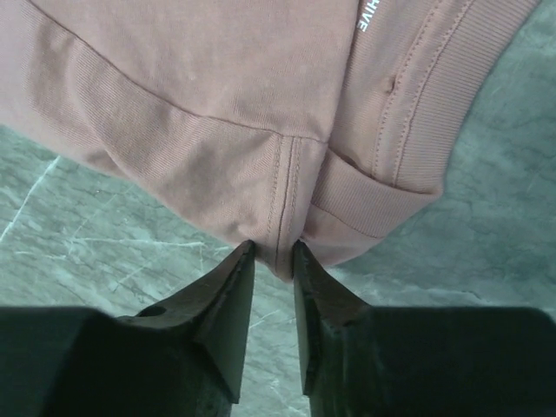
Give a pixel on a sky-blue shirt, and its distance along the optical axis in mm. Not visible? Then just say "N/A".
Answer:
N/A
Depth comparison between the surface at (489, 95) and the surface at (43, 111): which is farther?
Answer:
That would be the surface at (43, 111).
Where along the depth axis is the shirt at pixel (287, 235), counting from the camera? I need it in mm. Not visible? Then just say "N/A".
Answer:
About 143 millimetres from the camera.
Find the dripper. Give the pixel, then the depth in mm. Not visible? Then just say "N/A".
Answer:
N/A
